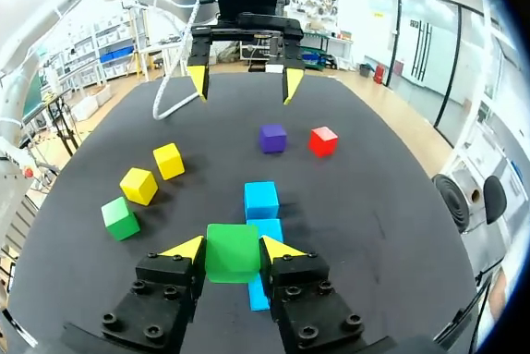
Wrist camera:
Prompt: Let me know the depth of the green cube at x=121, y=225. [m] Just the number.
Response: 0.165

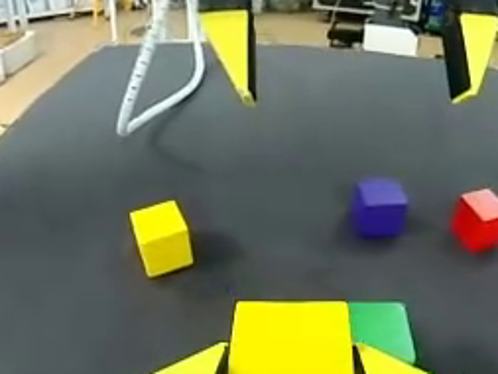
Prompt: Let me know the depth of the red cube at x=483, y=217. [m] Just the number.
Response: 0.265

